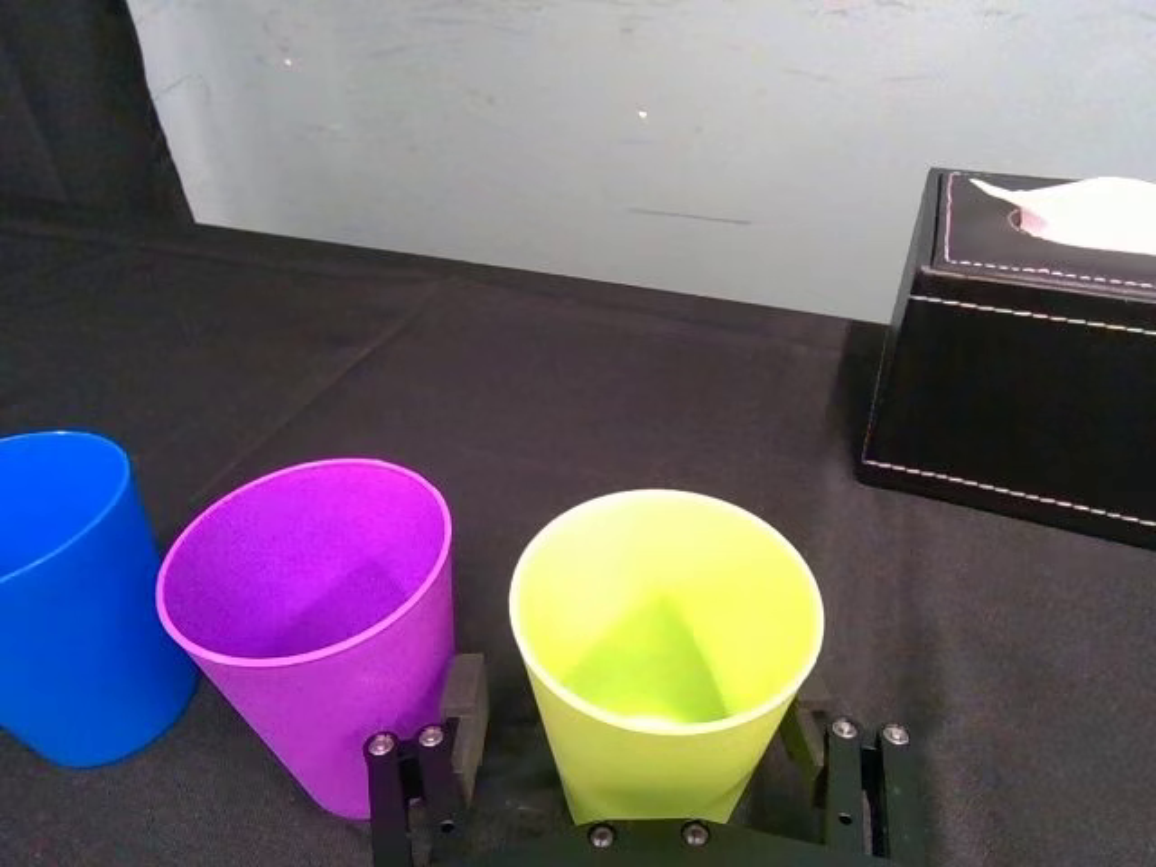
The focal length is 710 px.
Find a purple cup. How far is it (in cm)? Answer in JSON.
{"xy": [316, 598], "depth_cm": 20.1}
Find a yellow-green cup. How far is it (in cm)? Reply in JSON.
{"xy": [667, 624], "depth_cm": 18.8}
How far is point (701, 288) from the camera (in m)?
0.724
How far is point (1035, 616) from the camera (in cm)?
24.2
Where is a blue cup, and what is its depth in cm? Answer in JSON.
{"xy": [64, 578], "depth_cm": 16.3}
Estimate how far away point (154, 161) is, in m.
0.727
